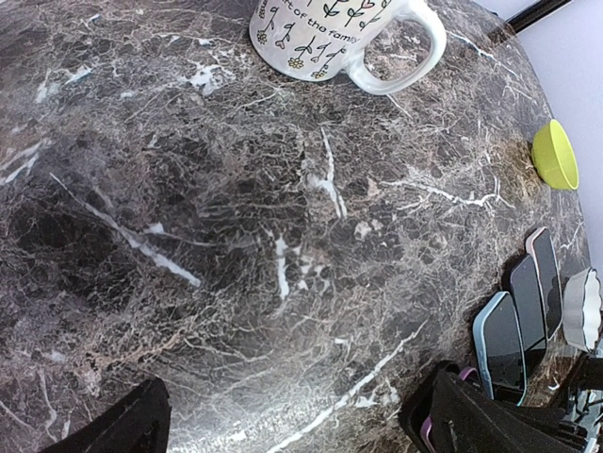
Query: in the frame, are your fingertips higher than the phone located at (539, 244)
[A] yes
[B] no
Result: B
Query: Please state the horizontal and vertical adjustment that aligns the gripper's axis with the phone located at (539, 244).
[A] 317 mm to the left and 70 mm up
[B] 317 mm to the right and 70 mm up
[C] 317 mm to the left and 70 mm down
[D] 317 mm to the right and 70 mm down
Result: D
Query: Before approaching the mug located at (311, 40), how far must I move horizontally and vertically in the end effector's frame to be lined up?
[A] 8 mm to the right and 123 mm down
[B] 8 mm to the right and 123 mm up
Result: B
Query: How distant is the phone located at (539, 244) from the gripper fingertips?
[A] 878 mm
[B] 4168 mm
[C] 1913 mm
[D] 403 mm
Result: D
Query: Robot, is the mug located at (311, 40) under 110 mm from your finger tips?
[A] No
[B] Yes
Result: A
